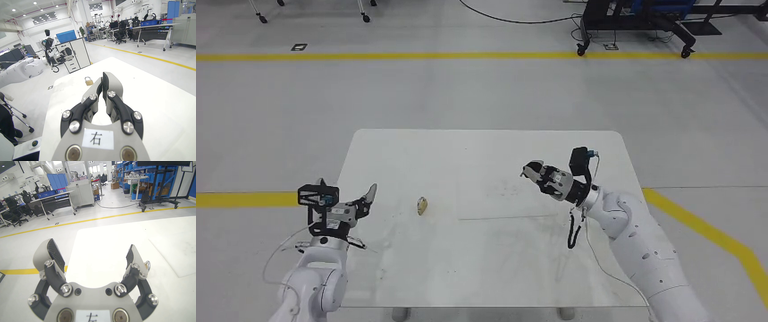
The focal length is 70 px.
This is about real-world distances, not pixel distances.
The distance of point (120,212) from point (165,221) is about 2.01 metres.
As the crow flies, point (32,196) to point (92,256) is 4.02 metres.
Relative to the camera, point (165,221) sits at a depth of 0.43 metres.
The depth gap between point (161,216) and the farther point (127,194) is 1.83 metres.
From the look of it, point (32,196) is 2.79 metres from the camera.
The segment joining point (127,194) and point (161,216) has a length of 2.50 metres.
